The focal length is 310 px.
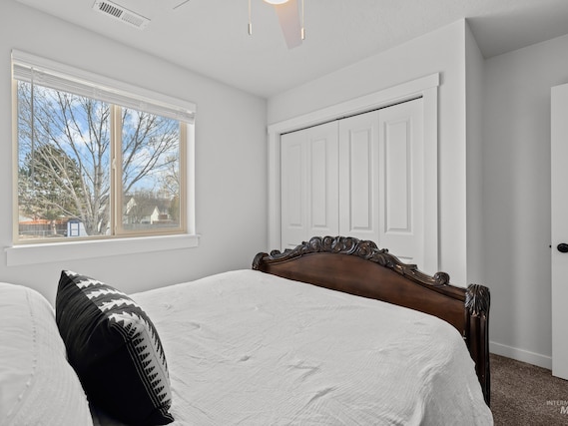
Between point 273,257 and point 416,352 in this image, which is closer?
point 416,352

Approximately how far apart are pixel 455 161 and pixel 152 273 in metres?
2.52

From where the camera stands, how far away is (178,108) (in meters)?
2.80

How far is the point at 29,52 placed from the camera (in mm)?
1990

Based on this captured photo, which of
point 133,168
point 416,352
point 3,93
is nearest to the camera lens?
point 416,352

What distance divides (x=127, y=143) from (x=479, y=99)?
294cm

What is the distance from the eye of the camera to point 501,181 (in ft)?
8.72

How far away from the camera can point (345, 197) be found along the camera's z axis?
295cm

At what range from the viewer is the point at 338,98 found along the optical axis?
2920 millimetres

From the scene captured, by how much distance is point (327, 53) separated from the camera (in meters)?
2.62

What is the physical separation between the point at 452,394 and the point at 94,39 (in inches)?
117

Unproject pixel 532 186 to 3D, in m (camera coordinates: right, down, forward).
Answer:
(1.99, -0.22, 2.53)

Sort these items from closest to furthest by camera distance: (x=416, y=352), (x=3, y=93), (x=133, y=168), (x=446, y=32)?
(x=416, y=352), (x=3, y=93), (x=446, y=32), (x=133, y=168)

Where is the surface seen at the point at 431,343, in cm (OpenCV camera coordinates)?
(54, 48, 116)

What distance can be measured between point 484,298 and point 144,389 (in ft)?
4.55

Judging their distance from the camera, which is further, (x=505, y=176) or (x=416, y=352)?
(x=505, y=176)

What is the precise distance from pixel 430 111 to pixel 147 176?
2396mm

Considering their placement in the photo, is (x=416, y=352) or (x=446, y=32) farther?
(x=446, y=32)

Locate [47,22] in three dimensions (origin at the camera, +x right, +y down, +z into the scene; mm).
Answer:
(-1591, -1281, 2060)

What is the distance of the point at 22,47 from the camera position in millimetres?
1966

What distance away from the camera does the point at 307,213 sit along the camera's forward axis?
3.29 meters

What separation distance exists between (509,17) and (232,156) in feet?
8.10

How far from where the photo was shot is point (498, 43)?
2497 mm
